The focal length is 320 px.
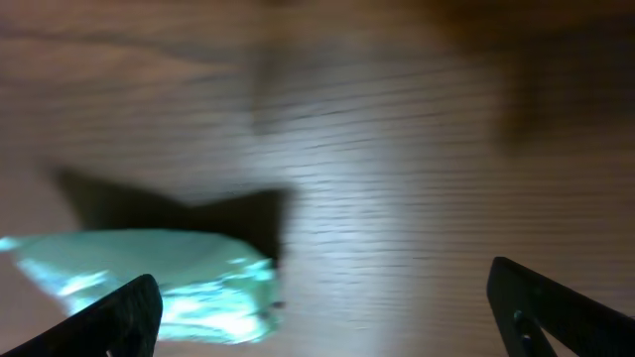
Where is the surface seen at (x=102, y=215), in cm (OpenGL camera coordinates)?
(-11.1, -2.0, -16.7)

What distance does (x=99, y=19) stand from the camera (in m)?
0.119

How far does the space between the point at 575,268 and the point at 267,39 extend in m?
0.162

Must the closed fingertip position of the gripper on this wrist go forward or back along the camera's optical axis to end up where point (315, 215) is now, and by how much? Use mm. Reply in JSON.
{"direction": "forward", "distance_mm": 53}

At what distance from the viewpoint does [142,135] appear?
14.0 centimetres

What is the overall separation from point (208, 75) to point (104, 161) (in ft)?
0.233

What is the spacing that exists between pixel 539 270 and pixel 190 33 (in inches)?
6.97

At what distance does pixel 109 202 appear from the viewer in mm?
162

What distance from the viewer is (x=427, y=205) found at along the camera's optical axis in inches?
5.38

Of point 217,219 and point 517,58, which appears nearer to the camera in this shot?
point 517,58

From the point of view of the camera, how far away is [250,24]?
0.368 ft

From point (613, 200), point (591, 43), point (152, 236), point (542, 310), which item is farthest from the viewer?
point (152, 236)

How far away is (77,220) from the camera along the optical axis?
171mm

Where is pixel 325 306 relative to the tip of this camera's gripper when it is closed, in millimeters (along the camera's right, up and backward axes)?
(6, -36, -81)

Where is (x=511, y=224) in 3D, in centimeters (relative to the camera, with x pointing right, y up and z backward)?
(8.3, -2.0, -13.5)

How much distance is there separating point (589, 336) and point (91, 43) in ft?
0.568

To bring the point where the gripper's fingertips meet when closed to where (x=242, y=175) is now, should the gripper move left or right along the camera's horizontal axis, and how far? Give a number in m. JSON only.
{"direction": "left", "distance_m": 0.032}

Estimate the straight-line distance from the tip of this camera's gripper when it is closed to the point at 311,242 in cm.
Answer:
6.1

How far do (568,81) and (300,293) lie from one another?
5.83 inches

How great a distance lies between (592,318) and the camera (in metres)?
0.061

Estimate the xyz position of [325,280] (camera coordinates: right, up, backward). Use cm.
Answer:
(0.6, -5.3, -16.6)

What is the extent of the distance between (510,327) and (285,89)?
0.340 feet

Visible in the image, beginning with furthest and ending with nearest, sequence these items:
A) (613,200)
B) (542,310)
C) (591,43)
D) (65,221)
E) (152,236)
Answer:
1. (65,221)
2. (152,236)
3. (613,200)
4. (591,43)
5. (542,310)

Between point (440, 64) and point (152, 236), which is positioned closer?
point (440, 64)

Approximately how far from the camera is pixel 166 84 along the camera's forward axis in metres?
0.127

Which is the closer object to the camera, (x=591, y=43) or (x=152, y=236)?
(x=591, y=43)

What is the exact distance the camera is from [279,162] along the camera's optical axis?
0.137m
